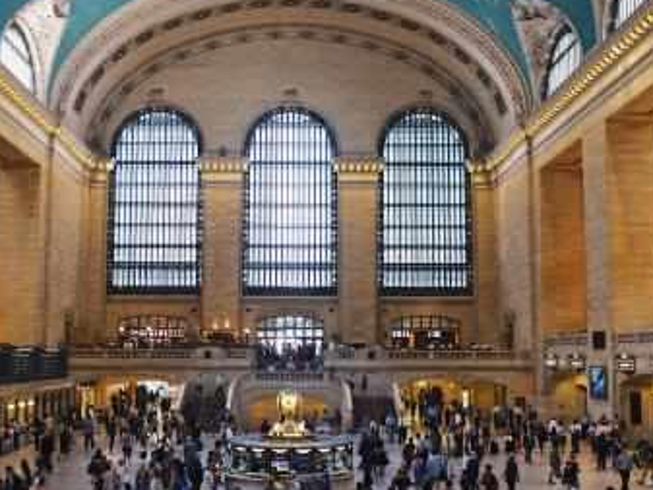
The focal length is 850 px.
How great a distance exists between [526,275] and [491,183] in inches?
300

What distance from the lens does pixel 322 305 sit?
4273 centimetres

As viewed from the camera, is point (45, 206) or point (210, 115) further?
point (210, 115)

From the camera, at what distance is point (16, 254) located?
110 feet

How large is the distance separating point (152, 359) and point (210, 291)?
7.26m

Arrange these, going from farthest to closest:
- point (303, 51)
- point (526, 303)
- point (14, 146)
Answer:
point (303, 51) → point (526, 303) → point (14, 146)

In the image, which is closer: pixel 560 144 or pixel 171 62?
pixel 560 144

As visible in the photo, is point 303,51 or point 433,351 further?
point 303,51

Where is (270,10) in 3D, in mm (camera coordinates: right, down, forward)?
(-2637, -10870, 40028)

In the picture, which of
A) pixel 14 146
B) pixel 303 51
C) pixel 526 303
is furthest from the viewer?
pixel 303 51

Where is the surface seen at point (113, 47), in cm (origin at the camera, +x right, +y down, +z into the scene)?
(-929, -858, 3719)

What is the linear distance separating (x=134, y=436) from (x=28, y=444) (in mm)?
3489

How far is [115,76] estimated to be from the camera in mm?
40452

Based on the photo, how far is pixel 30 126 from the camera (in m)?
32.1

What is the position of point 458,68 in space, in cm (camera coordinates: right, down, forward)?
(618, -827, 4069)

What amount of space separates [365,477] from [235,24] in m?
29.7

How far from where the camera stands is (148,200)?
4329 cm

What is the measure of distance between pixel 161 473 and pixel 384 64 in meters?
31.9

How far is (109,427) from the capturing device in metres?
24.0

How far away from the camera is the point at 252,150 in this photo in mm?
43513

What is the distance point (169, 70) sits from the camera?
42.9m

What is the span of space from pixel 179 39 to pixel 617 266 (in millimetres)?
24053

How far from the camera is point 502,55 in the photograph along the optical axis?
36163 millimetres
